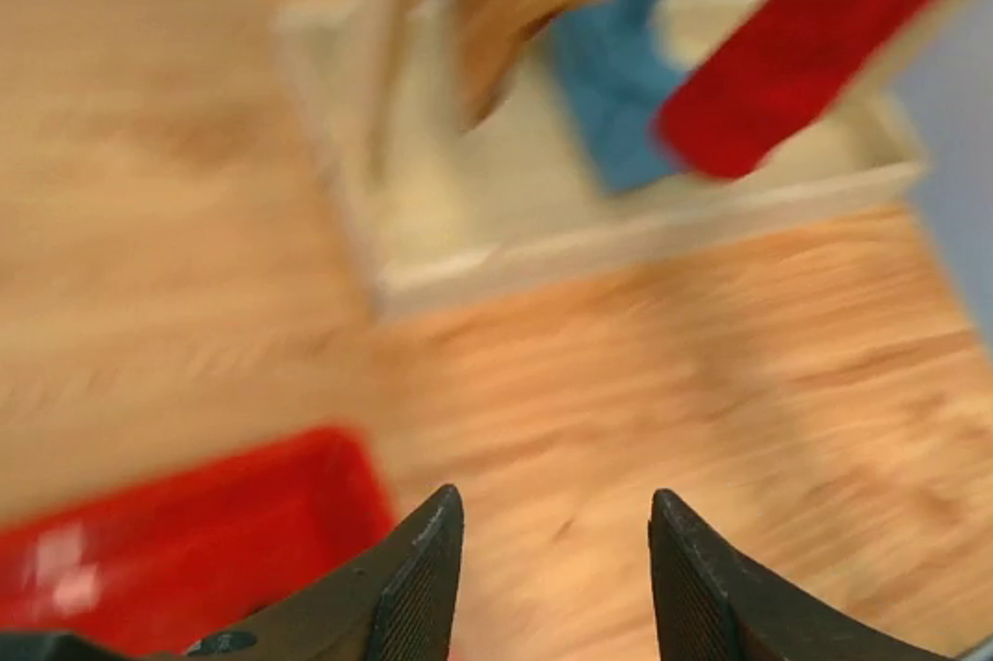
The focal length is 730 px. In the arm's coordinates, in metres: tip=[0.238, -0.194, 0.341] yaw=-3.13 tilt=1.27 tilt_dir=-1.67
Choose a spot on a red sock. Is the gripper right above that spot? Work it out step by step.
Red sock: at (778, 73)
Spot straight below the gripper: (380, 630)
Offset right in the picture ≈ 0.142 m
Offset up in the picture ≈ 0.248 m
Picture right, in the arm's axes = (cos(yaw), sin(yaw)) = (cos(-3.13), sin(-3.13)) = (-1.000, -0.012)
Picture up, in the arm's axes = (-sin(yaw), cos(yaw)) = (0.012, -1.000)
Move = offset right * picture right + offset up * picture up = 0.142 * (-1.000, -0.012) + 0.248 * (0.012, -1.000) = (-0.139, -0.250) m
Goal = tip + move = (0.238, -0.194) + (-0.139, -0.250) = (0.099, -0.444) m
Distance to move = sqrt((-0.139)^2 + (-0.250)^2) = 0.286 m
Lined up (within 0.02 m)? 0.286 >= 0.02, so no
